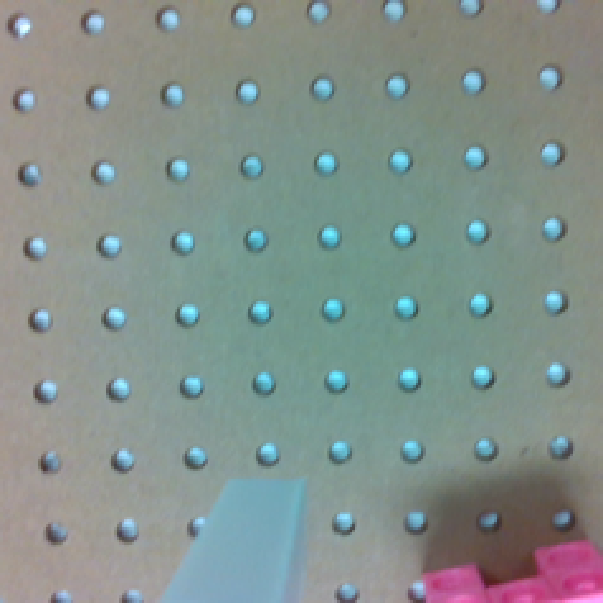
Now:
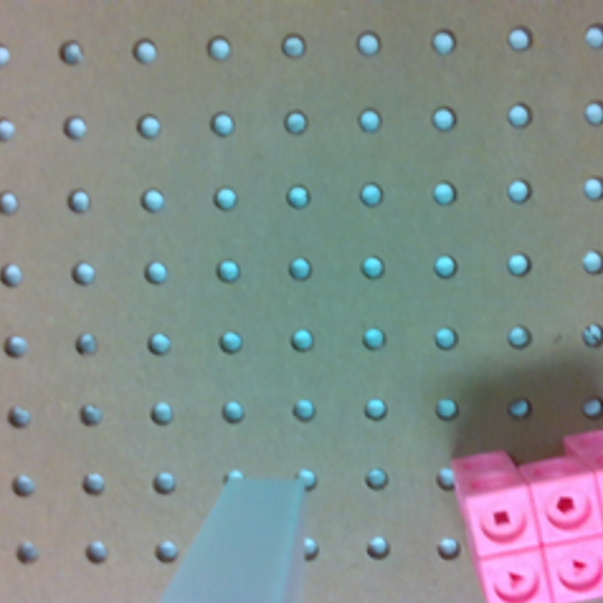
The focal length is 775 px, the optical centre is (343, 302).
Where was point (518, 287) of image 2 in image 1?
[482, 400]
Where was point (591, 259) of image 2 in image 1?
[555, 371]
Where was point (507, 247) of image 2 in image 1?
[471, 359]
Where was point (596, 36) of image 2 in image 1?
[553, 153]
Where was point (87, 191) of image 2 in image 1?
[53, 310]
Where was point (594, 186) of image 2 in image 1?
[554, 298]
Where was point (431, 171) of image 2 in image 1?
[394, 283]
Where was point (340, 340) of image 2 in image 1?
[307, 454]
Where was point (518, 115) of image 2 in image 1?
[477, 230]
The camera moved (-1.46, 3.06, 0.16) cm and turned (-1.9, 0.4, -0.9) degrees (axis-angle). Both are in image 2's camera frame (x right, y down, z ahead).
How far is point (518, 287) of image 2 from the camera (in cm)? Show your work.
In image 1: (482, 400)
Lens distortion: small
Without the rotation = (482, 400) rotated by (1.9, -0.4, 0.9) degrees = (475, 376)
Parallax in y = 376 − 287 = 89 px
Pixels from centre = 376 − 302 = 74 px
Depth = (focal length × move down − pixels from centre × move ahead) / parallax = (775 × 3.06 − 74 × 0.16) / 89 = (2371.5 − 11.84) / 89 = 2359.66 / 89 = 26.5 cm
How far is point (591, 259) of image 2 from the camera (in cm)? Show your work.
In image 1: (555, 371)
Lens distortion: small
Without the rotation = (555, 371) rotated by (1.9, -0.4, 0.9) degrees = (548, 348)
Parallax in y = 348 − 259 = 89 px
Pixels from centre = 348 − 302 = 46 px
Depth = (focal length × move down − pixels from centre × move ahead) / parallax = (775 × 3.06 − 46 × 0.16) / 89 = (2371.5 − 7.36) / 89 = 2364.14 / 89 = 26.6 cm
